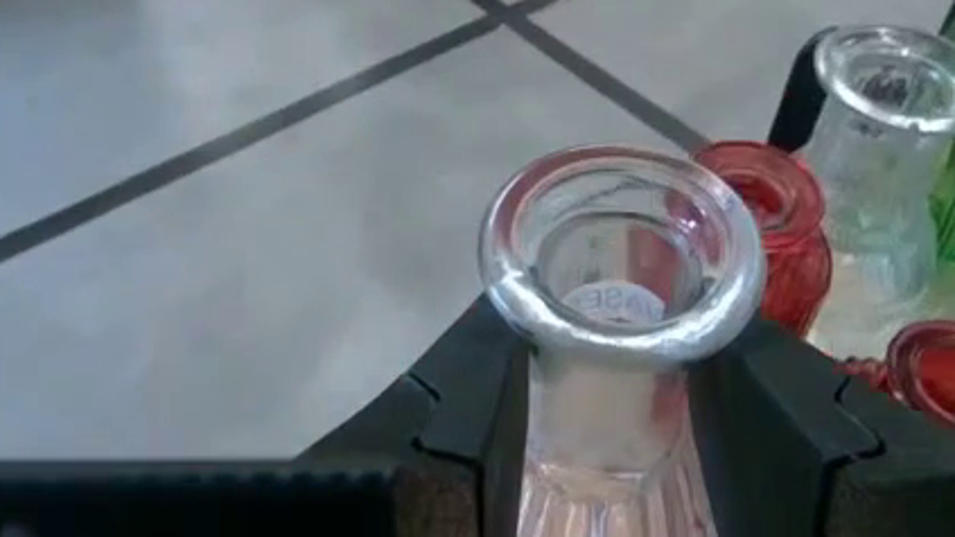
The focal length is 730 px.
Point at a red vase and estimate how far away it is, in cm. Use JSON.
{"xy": [761, 172], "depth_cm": 18.1}
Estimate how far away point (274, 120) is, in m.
1.789
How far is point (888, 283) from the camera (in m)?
0.241
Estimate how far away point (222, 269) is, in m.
1.467
